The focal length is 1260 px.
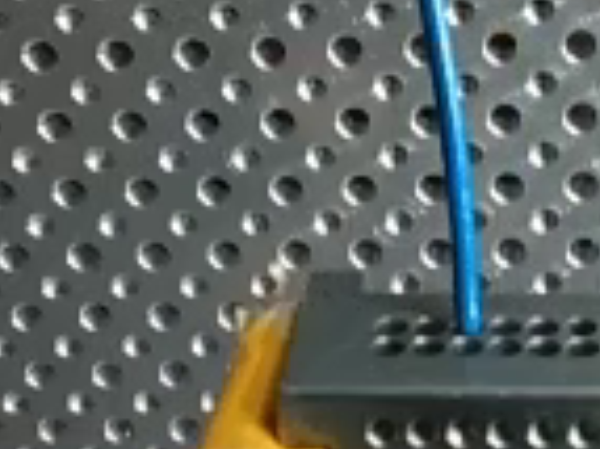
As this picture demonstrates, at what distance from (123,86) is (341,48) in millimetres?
59

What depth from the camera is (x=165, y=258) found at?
0.368m

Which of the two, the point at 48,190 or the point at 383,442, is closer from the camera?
the point at 383,442

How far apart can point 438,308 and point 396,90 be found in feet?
0.688

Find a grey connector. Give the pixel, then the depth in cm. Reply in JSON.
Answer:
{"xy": [581, 367], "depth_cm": 11.5}

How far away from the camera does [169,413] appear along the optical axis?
1.280 ft

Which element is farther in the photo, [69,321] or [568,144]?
[69,321]

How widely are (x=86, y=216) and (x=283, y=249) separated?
2.16 inches

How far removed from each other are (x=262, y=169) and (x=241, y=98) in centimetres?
2.1

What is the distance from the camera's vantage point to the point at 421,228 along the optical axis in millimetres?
344

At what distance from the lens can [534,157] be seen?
1.080ft

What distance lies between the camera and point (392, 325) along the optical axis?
0.406 ft

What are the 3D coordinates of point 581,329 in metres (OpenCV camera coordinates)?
(0.027, 0.010, 0.121)

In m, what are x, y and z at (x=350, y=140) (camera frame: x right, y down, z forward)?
(0.013, -0.022, 0.336)

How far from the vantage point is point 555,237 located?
33.7 cm

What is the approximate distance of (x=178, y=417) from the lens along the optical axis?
39.1 centimetres

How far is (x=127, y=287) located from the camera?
1.230 ft

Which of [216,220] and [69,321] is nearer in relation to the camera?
[216,220]
